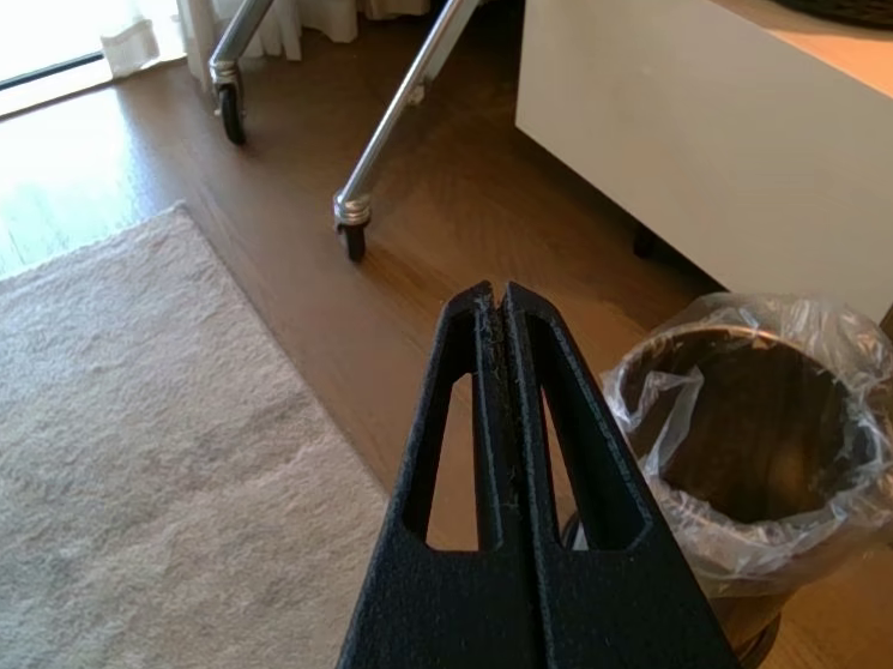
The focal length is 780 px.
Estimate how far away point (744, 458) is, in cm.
71.5
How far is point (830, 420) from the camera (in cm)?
62.2
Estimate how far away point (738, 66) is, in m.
0.783
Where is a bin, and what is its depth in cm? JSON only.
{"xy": [759, 435], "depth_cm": 69.2}
